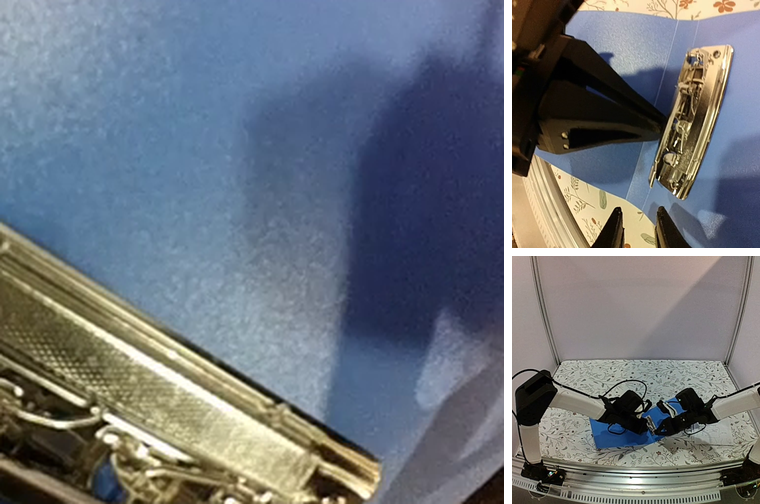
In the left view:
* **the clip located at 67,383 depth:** 8.6 cm
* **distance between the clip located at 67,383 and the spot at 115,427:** 1.0 cm
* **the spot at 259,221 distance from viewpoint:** 10.6 cm
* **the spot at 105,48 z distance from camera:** 9.7 cm
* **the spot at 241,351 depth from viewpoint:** 10.3 cm
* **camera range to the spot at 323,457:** 10.8 cm
